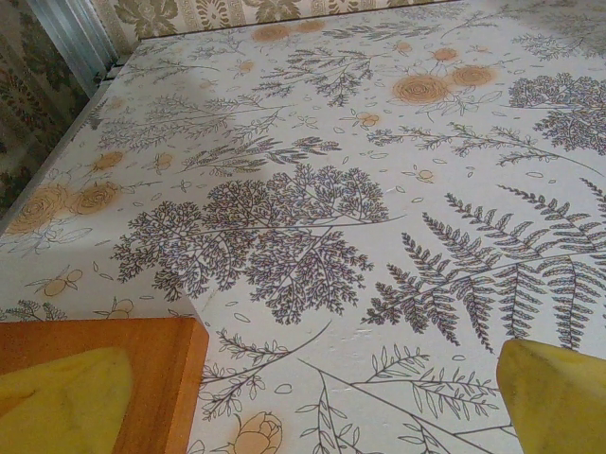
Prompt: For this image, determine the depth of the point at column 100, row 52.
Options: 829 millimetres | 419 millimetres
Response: 419 millimetres

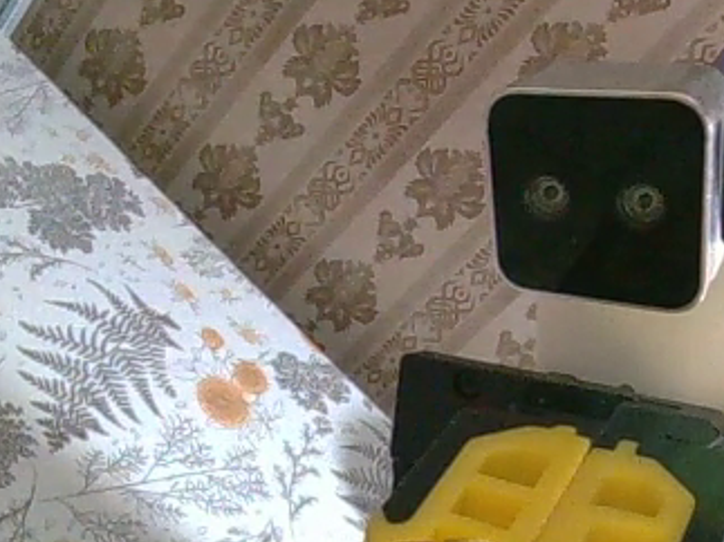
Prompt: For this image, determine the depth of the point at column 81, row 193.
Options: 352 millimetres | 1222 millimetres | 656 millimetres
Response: 656 millimetres

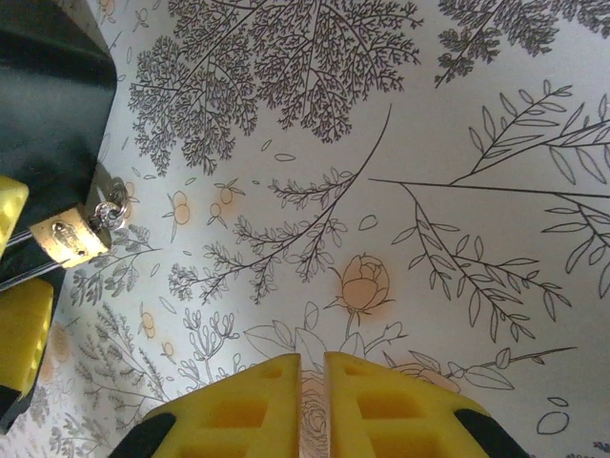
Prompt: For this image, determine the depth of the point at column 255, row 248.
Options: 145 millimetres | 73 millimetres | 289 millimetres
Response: 145 millimetres

